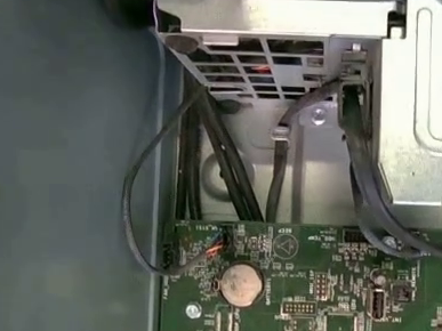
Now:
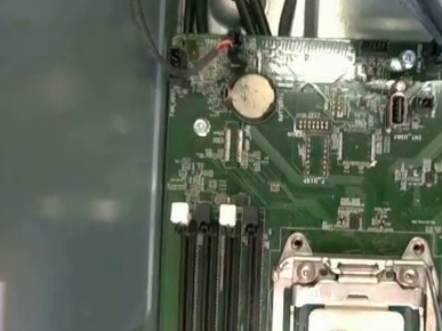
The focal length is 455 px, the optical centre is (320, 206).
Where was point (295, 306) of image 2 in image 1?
out of view
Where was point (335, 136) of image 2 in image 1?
[319, 319]
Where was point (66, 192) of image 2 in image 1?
out of view
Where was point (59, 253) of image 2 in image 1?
out of view
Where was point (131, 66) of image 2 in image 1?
[126, 285]
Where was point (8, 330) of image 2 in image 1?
out of view
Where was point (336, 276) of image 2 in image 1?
out of view
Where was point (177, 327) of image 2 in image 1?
out of view
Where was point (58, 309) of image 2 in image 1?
out of view
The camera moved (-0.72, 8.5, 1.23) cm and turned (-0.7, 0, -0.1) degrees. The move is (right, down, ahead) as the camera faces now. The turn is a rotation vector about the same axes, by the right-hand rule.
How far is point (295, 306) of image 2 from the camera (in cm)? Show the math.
Same point in image 1: out of view, so can't triangulate
Depth by eye ≈ 20.3 cm
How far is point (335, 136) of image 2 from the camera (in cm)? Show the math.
Same point in image 1: (319, 319)
Lens distortion: small
Without the rotation = (319, 319) rotated by (0.7, 0, 0.1) degrees = (319, 313)
Shift in y = 313 - 136 = 177 px
Pixels from centre = 313 - 206 = 107 px
Depth = (focal length × move down - pixels from centre × move ahead) / shift = (455 × 8.5 - 107 × 1.23) / 177 = (3867.5 - 131.61) / 177 = 3735.89 / 177 = 21.1 cm
